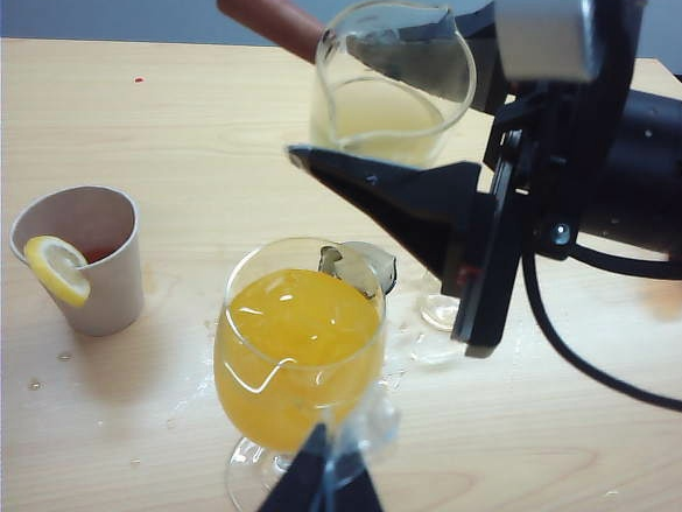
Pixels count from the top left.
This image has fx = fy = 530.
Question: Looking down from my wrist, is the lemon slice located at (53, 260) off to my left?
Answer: Yep.

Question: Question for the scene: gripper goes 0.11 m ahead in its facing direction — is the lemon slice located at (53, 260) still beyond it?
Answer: Yep.

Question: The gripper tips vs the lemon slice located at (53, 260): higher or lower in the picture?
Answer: Lower.

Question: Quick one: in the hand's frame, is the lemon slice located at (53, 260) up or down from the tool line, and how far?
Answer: 0.084 m down.

